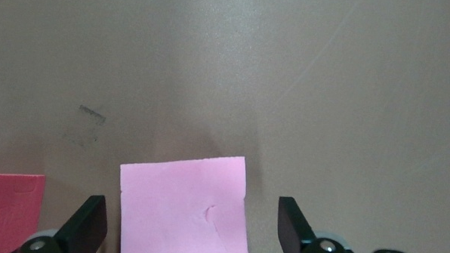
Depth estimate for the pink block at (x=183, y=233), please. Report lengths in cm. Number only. 15.2
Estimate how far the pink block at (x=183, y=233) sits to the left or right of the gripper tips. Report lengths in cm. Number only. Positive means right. -0.4
